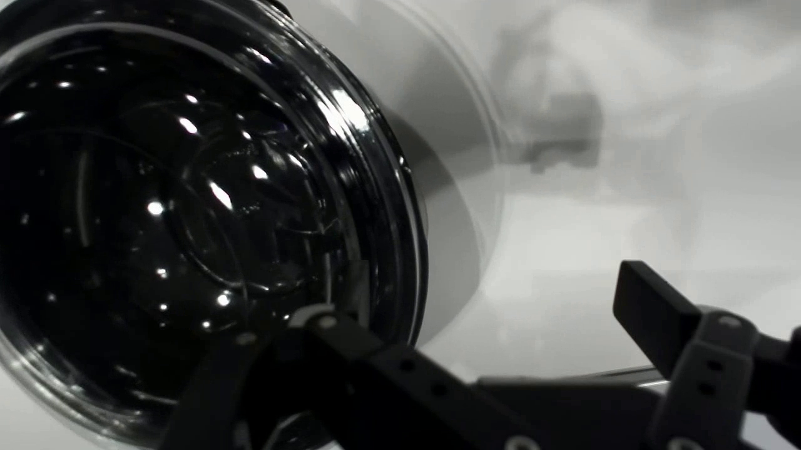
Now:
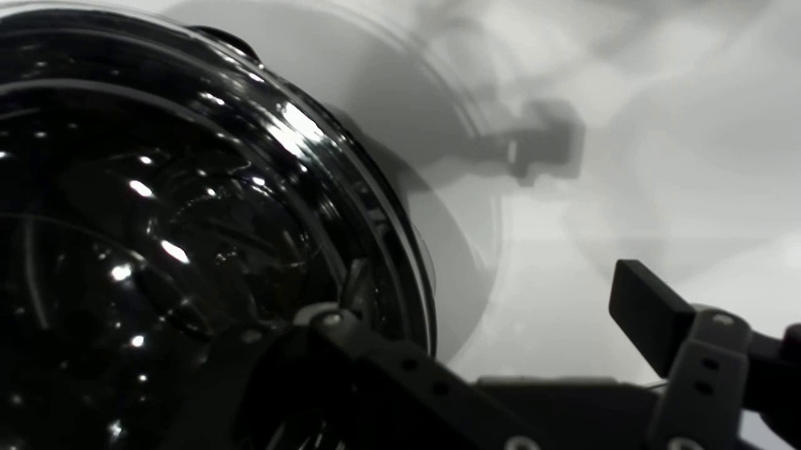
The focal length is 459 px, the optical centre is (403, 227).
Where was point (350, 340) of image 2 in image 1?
on the gripper
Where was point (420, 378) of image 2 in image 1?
on the gripper
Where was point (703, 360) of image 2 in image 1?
on the gripper
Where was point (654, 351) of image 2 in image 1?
on the gripper
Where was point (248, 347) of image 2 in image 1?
on the gripper
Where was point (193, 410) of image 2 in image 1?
on the gripper
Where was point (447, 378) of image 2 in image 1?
on the gripper
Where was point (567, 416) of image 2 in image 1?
on the gripper
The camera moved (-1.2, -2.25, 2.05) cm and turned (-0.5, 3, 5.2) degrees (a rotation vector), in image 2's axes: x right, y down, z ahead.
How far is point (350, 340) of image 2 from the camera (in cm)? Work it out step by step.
Match in image 1: it moves with the camera, so can't triangulate
Depth ≈ 10.7 cm
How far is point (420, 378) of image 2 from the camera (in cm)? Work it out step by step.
Match in image 1: it moves with the camera, so can't triangulate
Depth ≈ 8.8 cm
